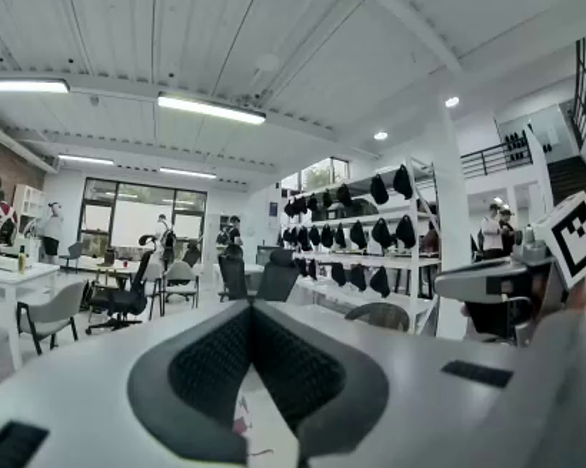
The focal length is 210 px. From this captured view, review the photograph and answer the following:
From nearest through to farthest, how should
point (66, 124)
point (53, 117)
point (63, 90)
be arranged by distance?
point (63, 90) < point (53, 117) < point (66, 124)

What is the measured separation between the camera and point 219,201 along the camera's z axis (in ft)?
16.54

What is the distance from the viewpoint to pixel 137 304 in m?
1.80

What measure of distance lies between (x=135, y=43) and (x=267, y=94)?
1.53 meters

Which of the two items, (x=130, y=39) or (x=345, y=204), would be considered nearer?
(x=130, y=39)

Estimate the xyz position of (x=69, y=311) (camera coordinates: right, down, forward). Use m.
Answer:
(-1.470, 0.625, 0.982)

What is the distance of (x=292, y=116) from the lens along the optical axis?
2.67 meters

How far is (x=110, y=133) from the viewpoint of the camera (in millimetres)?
2567

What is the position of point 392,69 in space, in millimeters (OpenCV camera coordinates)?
(1099, -1604, 1775)

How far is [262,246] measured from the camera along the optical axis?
5698 millimetres

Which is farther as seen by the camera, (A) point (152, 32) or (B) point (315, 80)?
(B) point (315, 80)

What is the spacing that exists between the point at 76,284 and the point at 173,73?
7.176ft

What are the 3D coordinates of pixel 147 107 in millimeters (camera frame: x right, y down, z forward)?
(-1875, -1649, 2098)

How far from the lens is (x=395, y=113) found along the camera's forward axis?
2.26m

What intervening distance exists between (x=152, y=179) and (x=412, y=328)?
17.125 feet

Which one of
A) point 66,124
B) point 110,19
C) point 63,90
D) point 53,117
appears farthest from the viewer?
point 66,124

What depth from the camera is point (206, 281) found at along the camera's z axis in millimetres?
4984

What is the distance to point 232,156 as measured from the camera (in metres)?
4.01

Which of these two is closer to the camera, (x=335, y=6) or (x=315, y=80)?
(x=335, y=6)

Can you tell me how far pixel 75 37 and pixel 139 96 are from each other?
0.91 metres

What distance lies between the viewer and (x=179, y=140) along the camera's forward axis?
313.7 cm

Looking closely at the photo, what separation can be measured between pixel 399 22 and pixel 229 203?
15.786 ft

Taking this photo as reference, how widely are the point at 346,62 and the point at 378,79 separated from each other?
1.528ft
